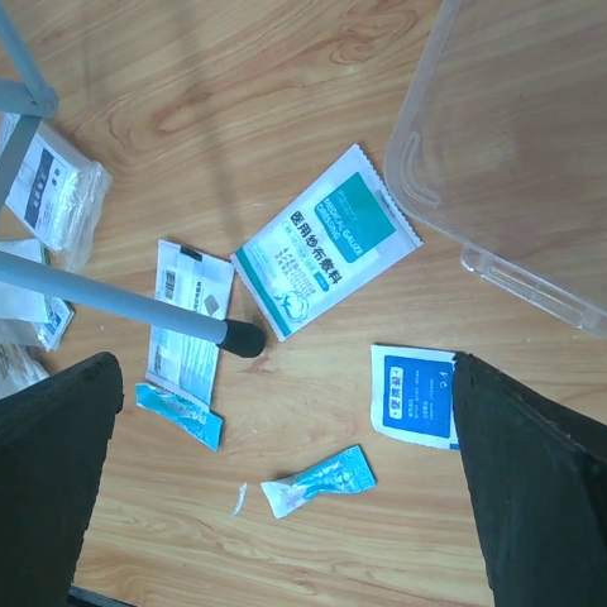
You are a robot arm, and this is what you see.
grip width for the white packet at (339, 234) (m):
0.058
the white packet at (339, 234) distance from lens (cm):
28.1
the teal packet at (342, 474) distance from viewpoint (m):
0.308
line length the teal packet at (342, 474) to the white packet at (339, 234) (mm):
136
